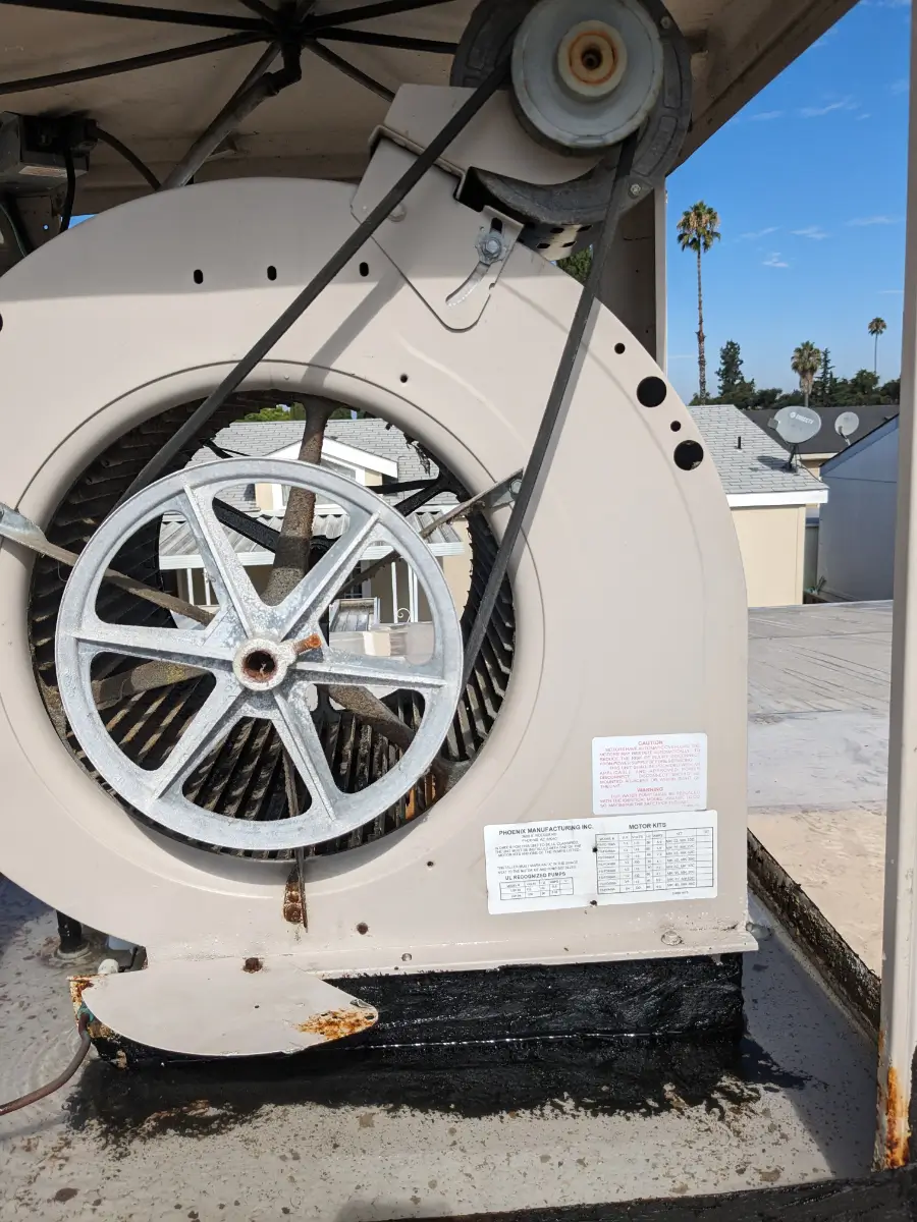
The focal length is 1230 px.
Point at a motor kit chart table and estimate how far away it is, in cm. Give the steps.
Pixel: (601, 862)
Endpoints: (487, 869), (714, 851)
Apparent size = sqrt((714 - 487)^2 + (869 - 851)^2) = 228 px
Physical size: about 17.5 cm
Distance from the camera = focal length * physical size / apparent size = 1230 * 17.5 / 228 = 94.4 cm
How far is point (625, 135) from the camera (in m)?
0.882
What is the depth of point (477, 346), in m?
0.896
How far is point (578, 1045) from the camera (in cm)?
98.1
